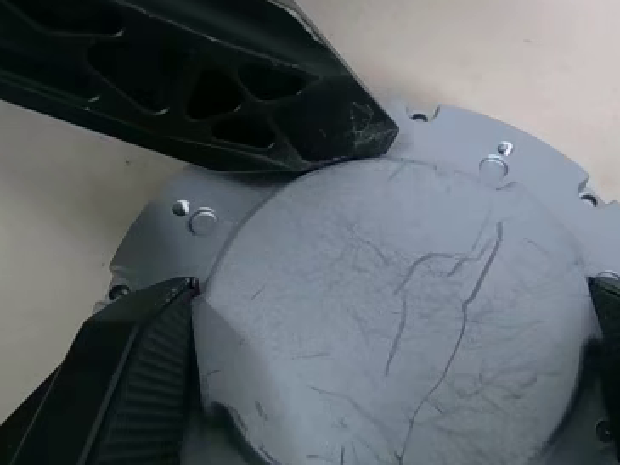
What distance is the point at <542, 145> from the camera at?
11.3cm.
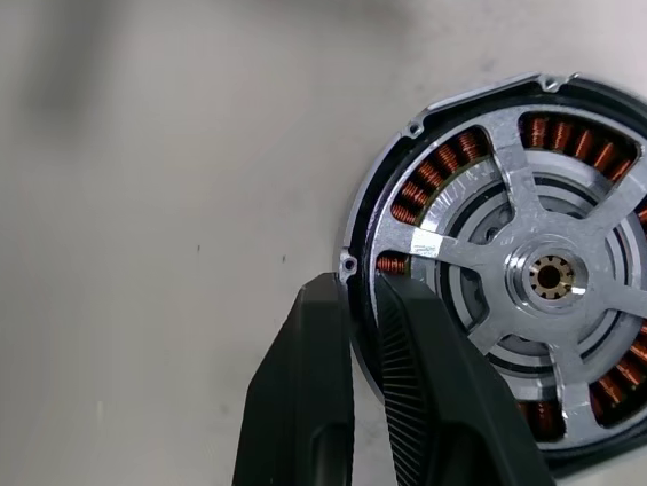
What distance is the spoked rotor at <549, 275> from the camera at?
11.0cm.
